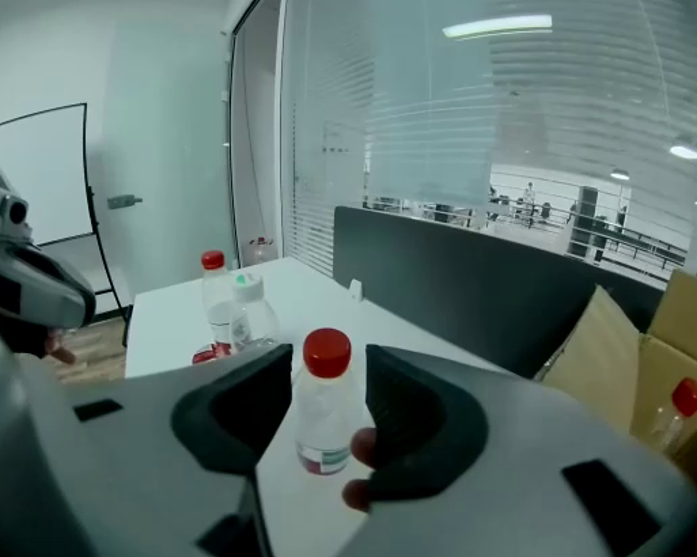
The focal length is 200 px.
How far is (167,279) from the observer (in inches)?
48.03

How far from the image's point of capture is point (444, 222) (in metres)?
0.439

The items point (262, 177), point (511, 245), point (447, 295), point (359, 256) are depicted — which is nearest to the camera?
point (511, 245)

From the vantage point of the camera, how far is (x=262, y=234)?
6.378ft

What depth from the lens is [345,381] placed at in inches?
5.56

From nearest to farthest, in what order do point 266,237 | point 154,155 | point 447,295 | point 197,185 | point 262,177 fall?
point 447,295, point 154,155, point 197,185, point 262,177, point 266,237

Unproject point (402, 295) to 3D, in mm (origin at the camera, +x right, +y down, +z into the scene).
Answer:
(130, 42, 492)

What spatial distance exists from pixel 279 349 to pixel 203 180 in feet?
5.462

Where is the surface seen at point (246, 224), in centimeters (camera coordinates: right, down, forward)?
(-98.6, -50.4, 178.0)

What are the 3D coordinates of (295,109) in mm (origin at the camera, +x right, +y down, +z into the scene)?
(-197, -658, 616)

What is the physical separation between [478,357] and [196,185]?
1.780 metres

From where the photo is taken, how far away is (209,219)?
1.326m

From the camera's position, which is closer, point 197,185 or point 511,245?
point 511,245

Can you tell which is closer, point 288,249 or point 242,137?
point 288,249

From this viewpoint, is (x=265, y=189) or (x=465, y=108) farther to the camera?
(x=265, y=189)

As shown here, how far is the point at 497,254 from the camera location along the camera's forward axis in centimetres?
32.0

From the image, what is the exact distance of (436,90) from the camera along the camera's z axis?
324 mm

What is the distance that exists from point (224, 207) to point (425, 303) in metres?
1.608

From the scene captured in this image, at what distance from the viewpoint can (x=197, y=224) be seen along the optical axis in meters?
1.267

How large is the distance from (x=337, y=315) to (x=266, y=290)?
0.240m

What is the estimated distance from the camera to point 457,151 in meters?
0.363

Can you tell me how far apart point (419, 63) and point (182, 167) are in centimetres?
154.7

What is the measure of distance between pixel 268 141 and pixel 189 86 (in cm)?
90.0
